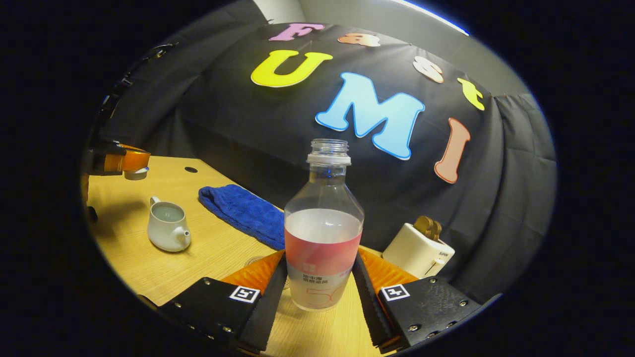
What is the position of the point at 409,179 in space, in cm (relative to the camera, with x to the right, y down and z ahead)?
(31.5, -1.3, 48.3)

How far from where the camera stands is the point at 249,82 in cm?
53.9

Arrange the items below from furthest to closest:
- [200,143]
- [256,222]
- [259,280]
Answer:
1. [200,143]
2. [256,222]
3. [259,280]

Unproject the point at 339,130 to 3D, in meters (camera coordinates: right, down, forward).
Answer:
(0.074, -0.201, 0.507)

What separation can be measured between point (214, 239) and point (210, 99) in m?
0.802

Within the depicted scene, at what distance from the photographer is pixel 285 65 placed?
50.9 cm

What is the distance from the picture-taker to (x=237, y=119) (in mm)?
555

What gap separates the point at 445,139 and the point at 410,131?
6.85 inches

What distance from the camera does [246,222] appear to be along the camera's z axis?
0.315m

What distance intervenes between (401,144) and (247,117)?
59.4cm

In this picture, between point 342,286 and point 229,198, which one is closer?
point 342,286

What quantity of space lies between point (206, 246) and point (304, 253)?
236 mm

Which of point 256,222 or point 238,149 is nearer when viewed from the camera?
point 256,222

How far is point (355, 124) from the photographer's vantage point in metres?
0.499

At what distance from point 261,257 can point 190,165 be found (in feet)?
2.024

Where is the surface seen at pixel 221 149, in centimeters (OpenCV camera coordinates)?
(-41.8, -16.0, 58.2)

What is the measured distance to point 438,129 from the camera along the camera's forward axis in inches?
17.97

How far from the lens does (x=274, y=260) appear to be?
4.09 inches

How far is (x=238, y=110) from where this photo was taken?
55.2cm

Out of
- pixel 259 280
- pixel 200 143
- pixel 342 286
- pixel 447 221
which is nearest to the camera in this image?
pixel 259 280

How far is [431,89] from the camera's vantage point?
44.9 centimetres

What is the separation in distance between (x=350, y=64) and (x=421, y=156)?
52.8cm

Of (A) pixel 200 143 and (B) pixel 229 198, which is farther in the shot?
(A) pixel 200 143
